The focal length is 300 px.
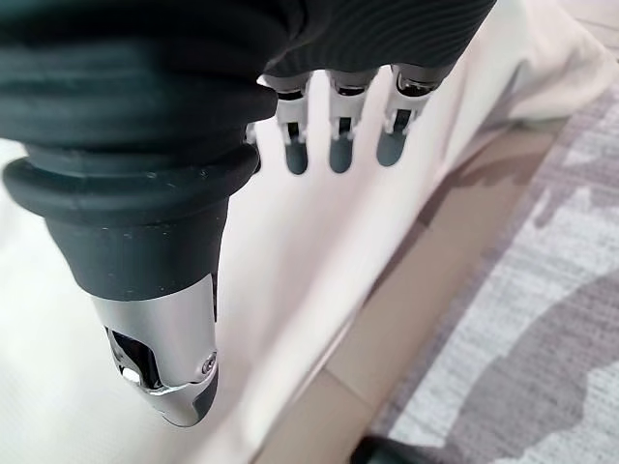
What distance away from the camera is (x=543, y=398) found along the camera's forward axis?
19.53 inches

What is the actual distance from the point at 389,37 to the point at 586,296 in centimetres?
69.2

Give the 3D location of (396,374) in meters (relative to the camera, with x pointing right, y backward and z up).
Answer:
(0.120, -0.366, -0.153)

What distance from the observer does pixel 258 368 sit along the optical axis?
11.88 inches

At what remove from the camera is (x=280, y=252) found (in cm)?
27.5

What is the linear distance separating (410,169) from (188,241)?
12.53 inches

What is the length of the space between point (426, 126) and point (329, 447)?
36.6 centimetres

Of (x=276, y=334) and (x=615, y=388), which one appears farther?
(x=615, y=388)

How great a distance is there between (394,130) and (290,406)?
0.305 metres

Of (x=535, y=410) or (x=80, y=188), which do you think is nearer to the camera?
(x=80, y=188)

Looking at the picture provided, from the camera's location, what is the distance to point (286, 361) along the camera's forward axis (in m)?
0.316

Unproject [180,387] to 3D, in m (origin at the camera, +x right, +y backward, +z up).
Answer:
(-0.027, -0.071, -0.032)

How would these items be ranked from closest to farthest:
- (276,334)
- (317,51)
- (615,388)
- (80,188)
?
(80,188) → (317,51) → (276,334) → (615,388)

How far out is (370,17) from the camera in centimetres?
8.0

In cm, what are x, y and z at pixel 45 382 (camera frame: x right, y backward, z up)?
(-18.6, -22.8, -10.1)

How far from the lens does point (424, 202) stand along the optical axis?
0.363 m

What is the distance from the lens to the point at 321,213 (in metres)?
0.289

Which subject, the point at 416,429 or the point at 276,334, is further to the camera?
the point at 416,429

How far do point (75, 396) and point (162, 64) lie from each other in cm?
27.3

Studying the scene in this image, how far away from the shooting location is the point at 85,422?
226 mm

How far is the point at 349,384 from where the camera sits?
1.168 ft

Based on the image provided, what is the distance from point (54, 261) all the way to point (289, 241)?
19.9cm

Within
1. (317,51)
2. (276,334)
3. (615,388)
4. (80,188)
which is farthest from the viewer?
(615,388)
